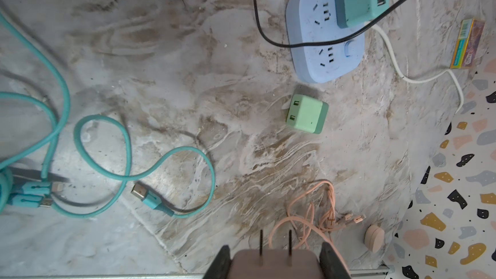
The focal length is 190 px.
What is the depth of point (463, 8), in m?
0.389
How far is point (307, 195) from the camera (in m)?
0.321
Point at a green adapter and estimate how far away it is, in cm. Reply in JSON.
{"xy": [307, 112], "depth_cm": 24.2}
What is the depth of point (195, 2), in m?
0.179
